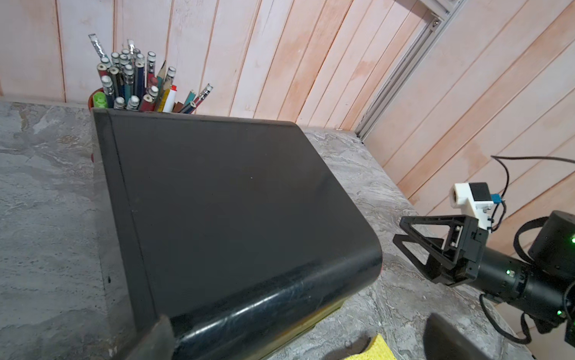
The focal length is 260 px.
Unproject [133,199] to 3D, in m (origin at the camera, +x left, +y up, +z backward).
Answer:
(0.087, -0.010, -0.149)

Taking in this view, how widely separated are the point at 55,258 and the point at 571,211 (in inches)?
33.58

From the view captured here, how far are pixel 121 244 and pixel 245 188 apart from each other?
3.31 inches

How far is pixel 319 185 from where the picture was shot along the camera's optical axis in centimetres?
23.8

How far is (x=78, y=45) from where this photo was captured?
39.1cm

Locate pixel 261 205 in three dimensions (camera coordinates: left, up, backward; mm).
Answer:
(19, -18, -189)

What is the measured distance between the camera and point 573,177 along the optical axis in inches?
19.61

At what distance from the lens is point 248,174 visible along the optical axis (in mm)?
204

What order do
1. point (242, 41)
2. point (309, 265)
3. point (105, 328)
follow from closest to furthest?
point (309, 265) → point (105, 328) → point (242, 41)

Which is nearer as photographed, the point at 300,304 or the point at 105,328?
the point at 300,304

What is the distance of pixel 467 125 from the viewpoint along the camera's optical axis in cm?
63.6

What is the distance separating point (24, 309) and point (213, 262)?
0.232 meters

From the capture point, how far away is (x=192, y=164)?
186 mm

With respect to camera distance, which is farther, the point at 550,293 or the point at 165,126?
the point at 550,293

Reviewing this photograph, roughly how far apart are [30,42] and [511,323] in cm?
101.8

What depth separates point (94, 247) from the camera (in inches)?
11.73

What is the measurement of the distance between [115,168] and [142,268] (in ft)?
0.211

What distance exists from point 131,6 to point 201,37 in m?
0.107

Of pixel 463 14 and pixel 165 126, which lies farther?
pixel 463 14

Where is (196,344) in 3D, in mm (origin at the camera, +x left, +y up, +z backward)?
(41, -69, -117)

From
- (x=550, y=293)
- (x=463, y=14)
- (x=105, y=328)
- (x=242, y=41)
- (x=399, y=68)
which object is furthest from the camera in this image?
(x=399, y=68)

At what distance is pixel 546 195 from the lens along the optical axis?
53.1 centimetres

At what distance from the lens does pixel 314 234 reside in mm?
193
